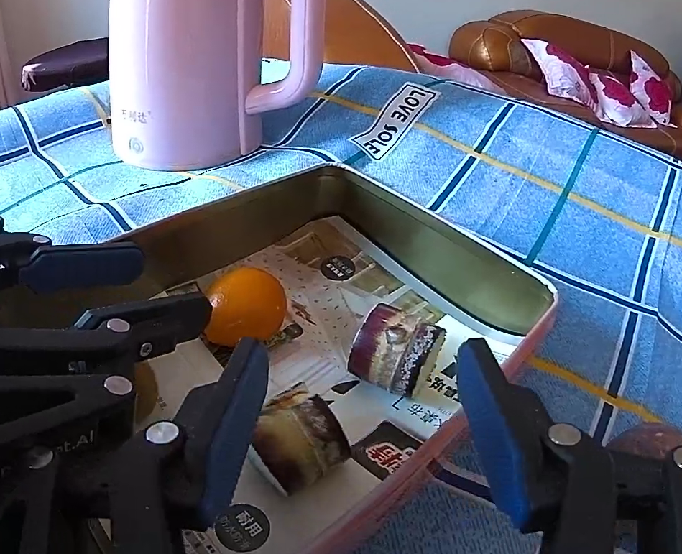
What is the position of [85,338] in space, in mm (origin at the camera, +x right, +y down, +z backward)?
(-68, 18, -104)

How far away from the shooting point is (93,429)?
82 mm

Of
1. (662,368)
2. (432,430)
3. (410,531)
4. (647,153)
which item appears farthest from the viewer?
(647,153)

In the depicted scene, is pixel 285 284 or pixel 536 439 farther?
pixel 285 284

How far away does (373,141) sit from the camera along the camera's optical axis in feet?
1.158

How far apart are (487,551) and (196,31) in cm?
34.4

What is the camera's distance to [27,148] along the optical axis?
0.312m

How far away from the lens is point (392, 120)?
35.7cm

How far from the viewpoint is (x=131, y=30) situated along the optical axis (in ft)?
0.881

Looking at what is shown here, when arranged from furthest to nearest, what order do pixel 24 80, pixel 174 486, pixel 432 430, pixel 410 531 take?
1. pixel 24 80
2. pixel 432 430
3. pixel 410 531
4. pixel 174 486

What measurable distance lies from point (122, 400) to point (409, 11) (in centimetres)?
245.3

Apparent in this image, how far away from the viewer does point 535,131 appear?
323 mm

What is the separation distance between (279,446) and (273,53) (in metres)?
1.241

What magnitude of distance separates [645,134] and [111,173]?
98.20 inches

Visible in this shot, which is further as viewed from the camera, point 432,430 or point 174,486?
point 432,430

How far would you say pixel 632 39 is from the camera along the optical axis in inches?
87.04

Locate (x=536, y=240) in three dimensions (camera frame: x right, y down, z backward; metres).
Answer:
(0.132, -0.023, -0.277)

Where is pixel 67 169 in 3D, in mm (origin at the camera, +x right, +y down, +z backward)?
(-224, -82, -302)

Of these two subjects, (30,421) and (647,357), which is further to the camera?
(647,357)

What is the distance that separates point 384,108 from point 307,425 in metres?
0.304

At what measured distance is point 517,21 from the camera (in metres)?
2.008

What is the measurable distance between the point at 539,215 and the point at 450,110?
0.406ft

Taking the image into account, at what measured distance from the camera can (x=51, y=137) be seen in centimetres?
32.8
